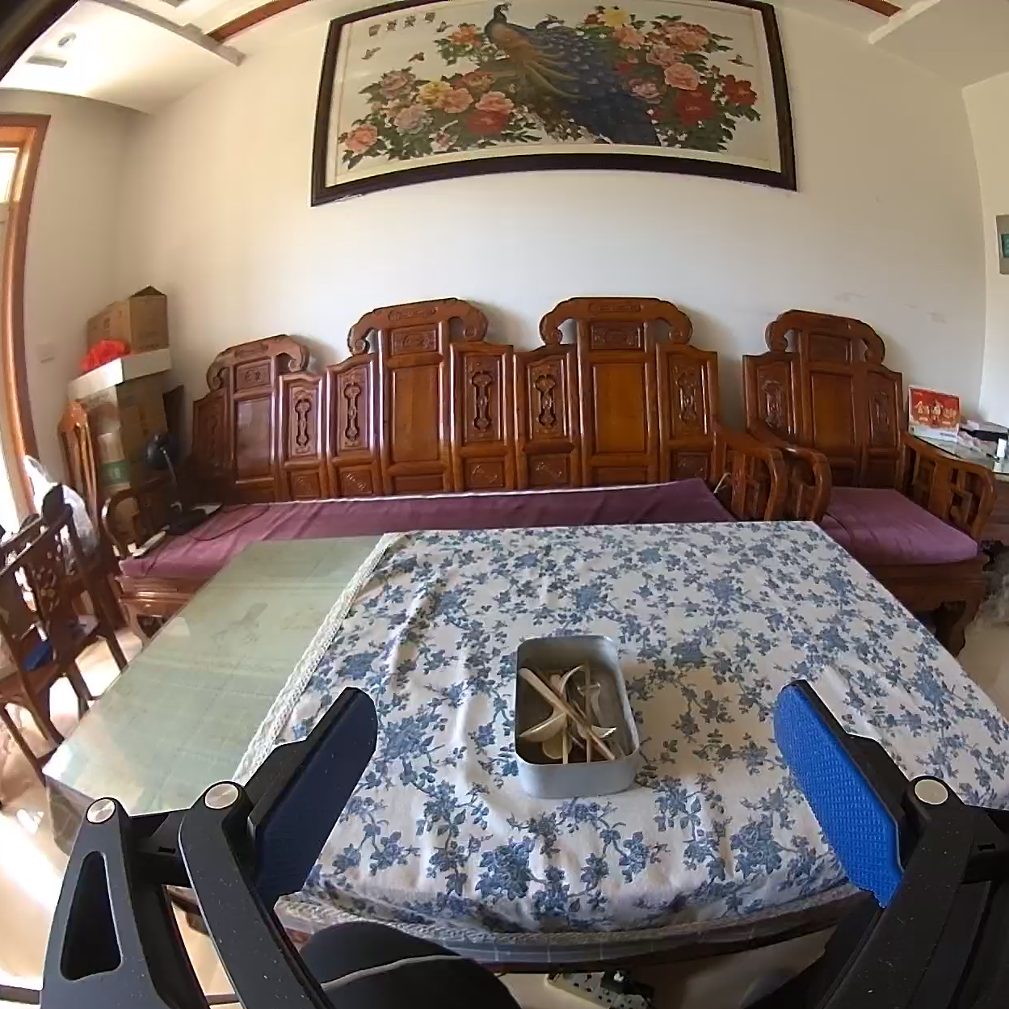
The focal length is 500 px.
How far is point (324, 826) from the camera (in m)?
0.082
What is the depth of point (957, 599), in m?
1.214
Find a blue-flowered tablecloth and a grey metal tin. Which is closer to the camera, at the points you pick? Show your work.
Blue-flowered tablecloth: at (740, 615), depth ≈ 74.2 cm
Grey metal tin: at (576, 772), depth ≈ 43.3 cm
Comparison: 43.3 < 74.2
Closer: grey metal tin
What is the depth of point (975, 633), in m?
1.388
